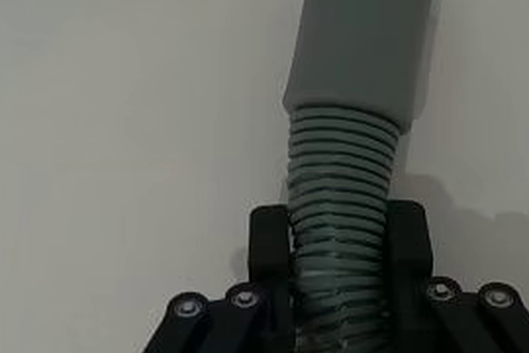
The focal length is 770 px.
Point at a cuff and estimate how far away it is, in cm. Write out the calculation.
Pixel: (361, 14)
Opposite edges: (303, 11), (430, 36)
Apparent size = √((430 - 303)² + (36 - 11)²) = 129 px
True size ≈ 2.9 cm
Distance = focal length × true size / apparent size = 770 × 2.9 / 129 = 17.3 cm
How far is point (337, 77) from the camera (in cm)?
16.7
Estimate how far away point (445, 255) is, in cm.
16.6
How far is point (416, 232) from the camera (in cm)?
16.3
